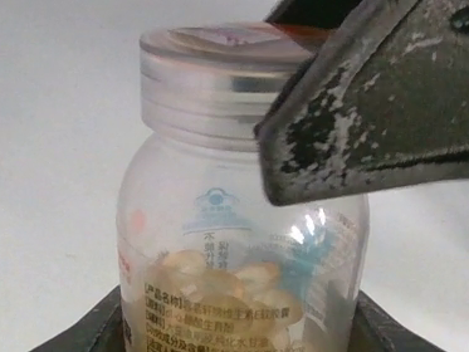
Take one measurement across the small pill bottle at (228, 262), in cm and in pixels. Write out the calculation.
Physical size ≈ 4.7 cm
Opposite edges: (120, 262), (361, 262)
Size in pixels = 361 − 120 = 241 px
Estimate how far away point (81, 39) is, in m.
0.492
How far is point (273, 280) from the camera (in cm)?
9.4
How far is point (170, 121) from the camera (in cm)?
8.9
